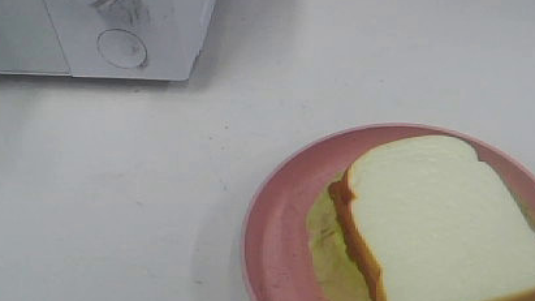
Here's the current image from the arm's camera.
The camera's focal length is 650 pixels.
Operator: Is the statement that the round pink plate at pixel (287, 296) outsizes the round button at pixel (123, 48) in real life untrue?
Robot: No
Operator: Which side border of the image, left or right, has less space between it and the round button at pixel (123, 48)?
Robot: Left
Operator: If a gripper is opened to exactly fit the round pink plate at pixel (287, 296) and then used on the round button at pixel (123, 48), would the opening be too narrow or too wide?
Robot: Too wide
